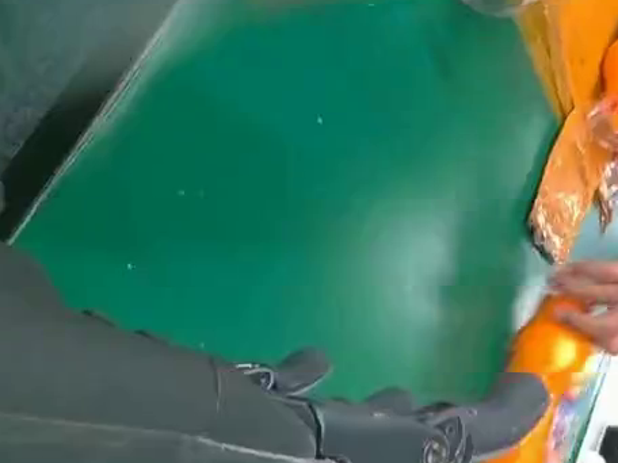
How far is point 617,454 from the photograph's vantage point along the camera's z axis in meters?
0.860

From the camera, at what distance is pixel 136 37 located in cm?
22.6

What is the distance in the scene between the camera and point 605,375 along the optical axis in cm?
80.7

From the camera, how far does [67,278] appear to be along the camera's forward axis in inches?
8.98

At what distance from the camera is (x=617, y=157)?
60.2 centimetres
